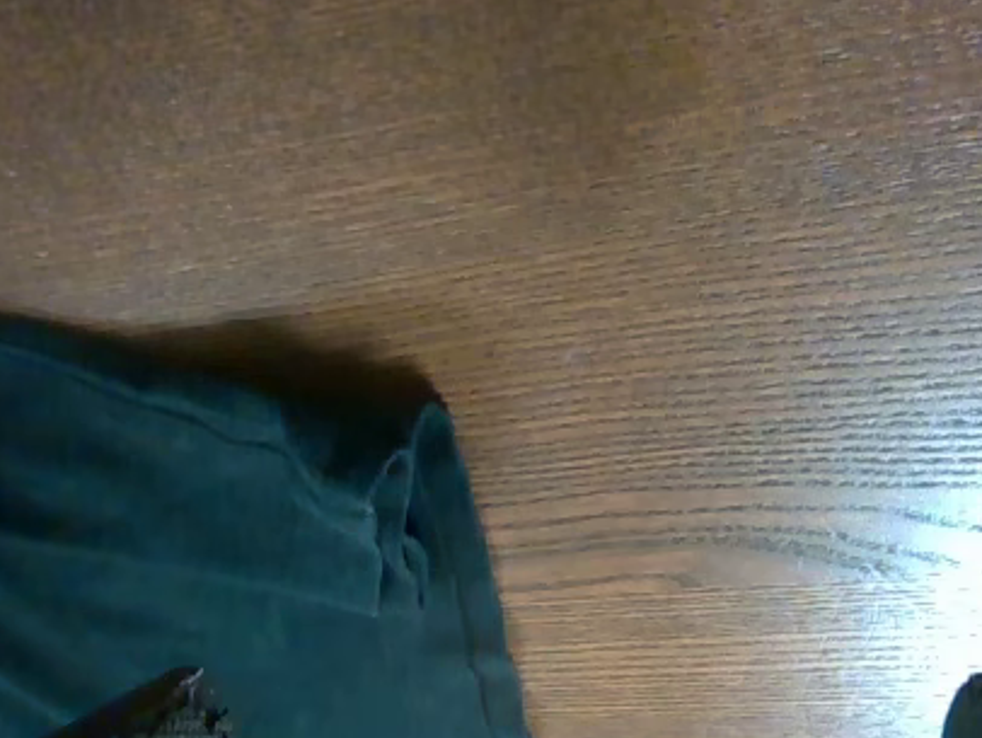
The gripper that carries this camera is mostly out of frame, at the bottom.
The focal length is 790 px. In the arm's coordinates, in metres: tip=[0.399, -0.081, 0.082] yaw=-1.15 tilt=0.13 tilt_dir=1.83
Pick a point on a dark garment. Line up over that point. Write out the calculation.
Dark garment: pixel (102, 521)
Going straight down, the gripper lands at: (635, 419)
Error right in the image ≈ -0.142 m
Error up in the image ≈ -0.039 m
Image right, in the arm's axes = (cos(yaw), sin(yaw)) = (cos(-1.15), sin(-1.15)) = (0.408, -0.913)
Image up, in the arm's axes = (-sin(yaw), cos(yaw)) = (0.913, 0.408)
Move = error right × image right + error up × image up = -0.142 × (0.408, -0.913) + (-0.039) × (0.913, 0.408) = (-0.094, 0.114) m
New position = tip + move = (0.399, -0.081) + (-0.094, 0.114) = (0.305, 0.033) m
Distance to move = √((-0.094)² + 0.114²) = 0.148 m
Lined up before moving (within 0.02 m)? 0.148 ≥ 0.02, so no
